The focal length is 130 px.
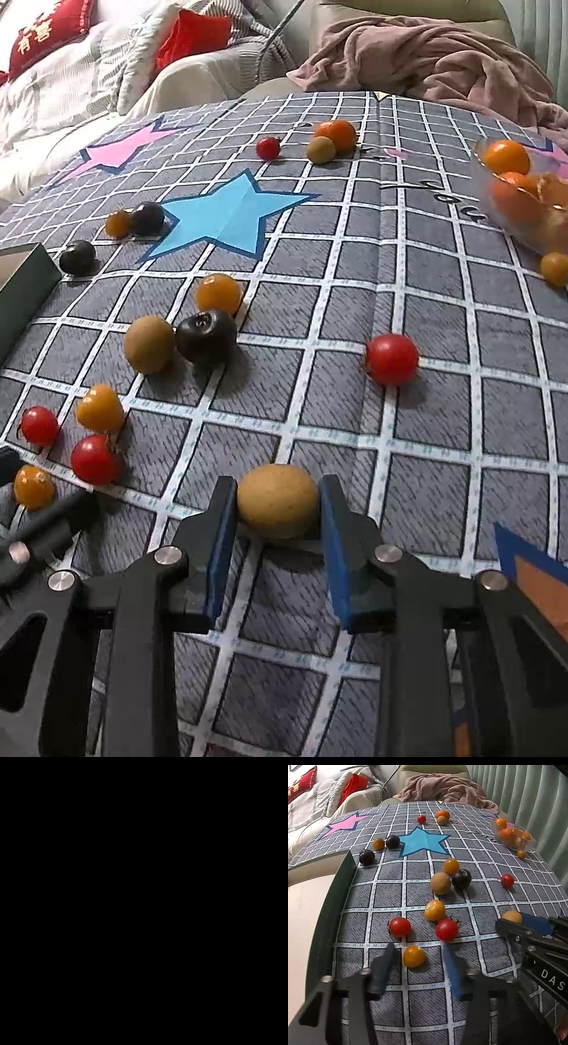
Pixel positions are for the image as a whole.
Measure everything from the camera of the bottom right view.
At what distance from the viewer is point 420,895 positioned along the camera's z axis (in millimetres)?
160

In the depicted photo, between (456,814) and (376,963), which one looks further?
(456,814)

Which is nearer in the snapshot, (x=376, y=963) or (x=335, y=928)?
(x=376, y=963)

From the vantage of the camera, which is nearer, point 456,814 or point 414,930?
point 414,930

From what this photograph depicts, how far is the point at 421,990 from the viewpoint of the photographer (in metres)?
0.101

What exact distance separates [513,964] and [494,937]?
0.040 meters

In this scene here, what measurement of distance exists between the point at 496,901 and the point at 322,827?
1.208 m

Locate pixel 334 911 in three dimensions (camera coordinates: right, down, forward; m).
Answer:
(-0.105, 0.006, 0.122)

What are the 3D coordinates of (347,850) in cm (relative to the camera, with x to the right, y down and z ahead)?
(-11.8, -8.5, 16.1)

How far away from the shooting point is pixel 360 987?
57mm

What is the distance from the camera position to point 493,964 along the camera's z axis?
0.116 m

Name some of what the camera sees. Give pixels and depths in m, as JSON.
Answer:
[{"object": "small glossy yellow-orange tomato", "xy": [414, 956], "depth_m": 0.106}]

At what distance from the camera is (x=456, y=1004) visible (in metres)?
0.094

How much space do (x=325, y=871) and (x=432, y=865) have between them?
18.2 centimetres

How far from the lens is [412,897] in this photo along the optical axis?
159 mm

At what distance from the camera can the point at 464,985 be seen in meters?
0.065

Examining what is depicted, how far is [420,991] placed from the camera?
3.96 inches
